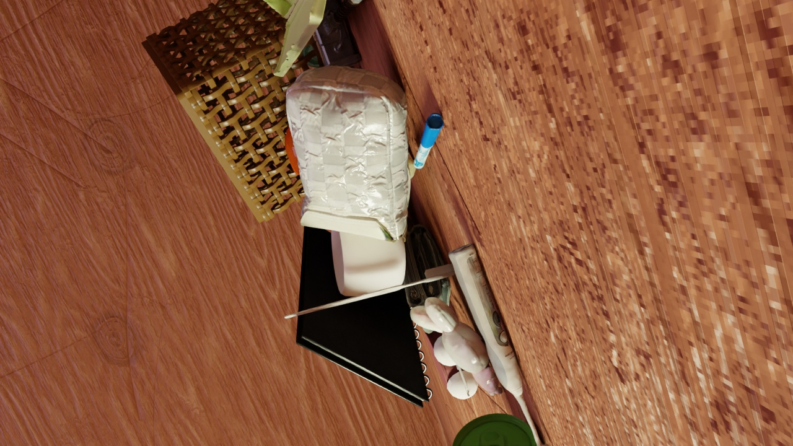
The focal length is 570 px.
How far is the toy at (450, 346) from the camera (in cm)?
59.2
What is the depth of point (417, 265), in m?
0.668
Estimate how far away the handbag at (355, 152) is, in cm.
54.5
